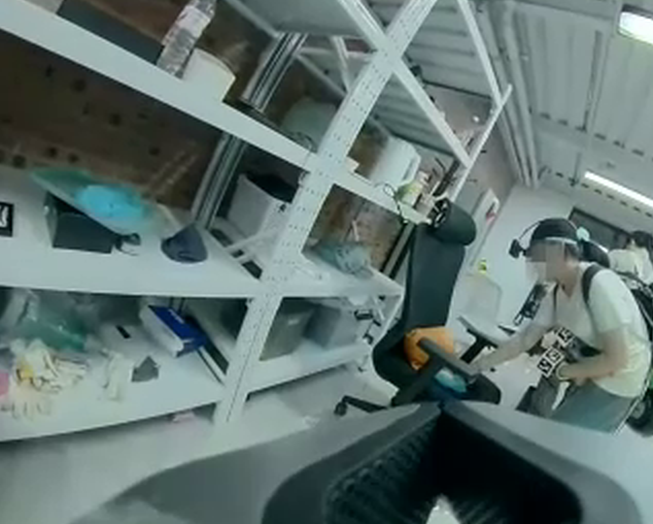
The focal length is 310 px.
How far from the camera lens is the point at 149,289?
74.9 centimetres

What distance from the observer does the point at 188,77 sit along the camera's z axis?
0.61 meters

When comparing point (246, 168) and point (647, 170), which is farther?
point (647, 170)

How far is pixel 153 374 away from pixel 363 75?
1.13m

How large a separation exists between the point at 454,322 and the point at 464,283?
0.38 m

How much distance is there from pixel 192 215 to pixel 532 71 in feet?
9.85

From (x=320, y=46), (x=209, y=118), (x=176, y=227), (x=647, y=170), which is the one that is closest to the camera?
(x=209, y=118)

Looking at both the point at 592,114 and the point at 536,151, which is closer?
the point at 592,114

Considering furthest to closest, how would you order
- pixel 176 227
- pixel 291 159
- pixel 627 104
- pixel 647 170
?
pixel 647 170
pixel 627 104
pixel 176 227
pixel 291 159

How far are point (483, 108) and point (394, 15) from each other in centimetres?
189.0

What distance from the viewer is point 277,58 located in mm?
1195

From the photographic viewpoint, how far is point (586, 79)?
5.738 feet

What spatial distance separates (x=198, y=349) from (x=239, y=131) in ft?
2.90

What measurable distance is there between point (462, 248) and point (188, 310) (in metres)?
1.35

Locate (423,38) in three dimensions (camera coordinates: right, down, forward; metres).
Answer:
(0.415, -1.124, 1.281)

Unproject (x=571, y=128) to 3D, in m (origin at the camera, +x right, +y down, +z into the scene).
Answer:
(2.616, -1.506, 2.518)

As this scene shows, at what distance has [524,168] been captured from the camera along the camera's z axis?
3661 mm

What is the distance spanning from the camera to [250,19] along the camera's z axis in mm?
1060

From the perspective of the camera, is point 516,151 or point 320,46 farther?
point 516,151

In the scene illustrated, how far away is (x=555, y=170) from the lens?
3.66 m

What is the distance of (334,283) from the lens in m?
1.28

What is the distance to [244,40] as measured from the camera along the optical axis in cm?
114.2

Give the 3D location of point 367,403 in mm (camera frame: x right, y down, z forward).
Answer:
(165, 658, 1389)
